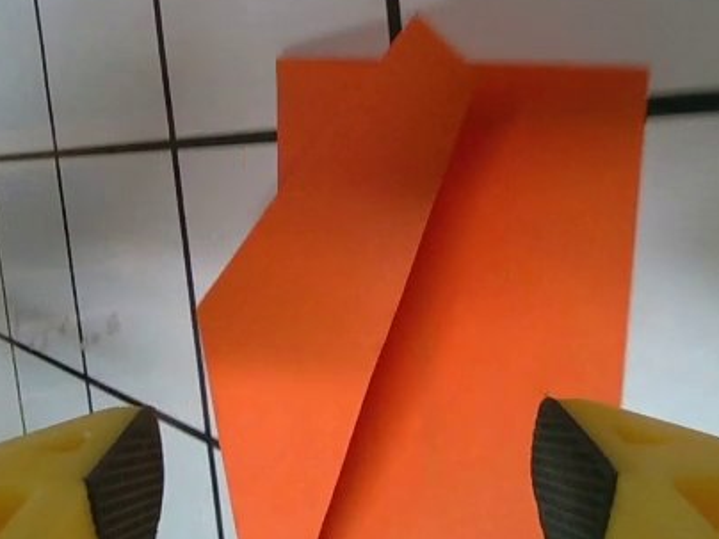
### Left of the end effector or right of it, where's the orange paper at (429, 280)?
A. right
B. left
A

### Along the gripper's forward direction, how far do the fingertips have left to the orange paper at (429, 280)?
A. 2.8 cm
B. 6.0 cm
B

